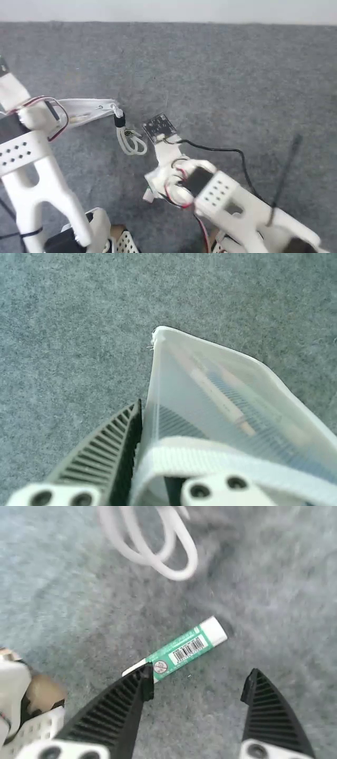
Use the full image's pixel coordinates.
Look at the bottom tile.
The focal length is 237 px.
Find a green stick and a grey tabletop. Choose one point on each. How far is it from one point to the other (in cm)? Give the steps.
Green stick: pixel (178, 649), depth ≈ 17.2 cm
Grey tabletop: pixel (274, 584), depth ≈ 18.1 cm
Offset in the image plane ≈ 8.8 cm
Depth offset = 18.1 − 17.2 = 0.9 cm
Distance = √(offset in the image plane² + depth offset²) = √(8.8² + 0.9²) = 8.8 cm
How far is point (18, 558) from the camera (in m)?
0.217
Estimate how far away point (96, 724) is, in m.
0.087
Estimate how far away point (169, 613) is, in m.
0.193
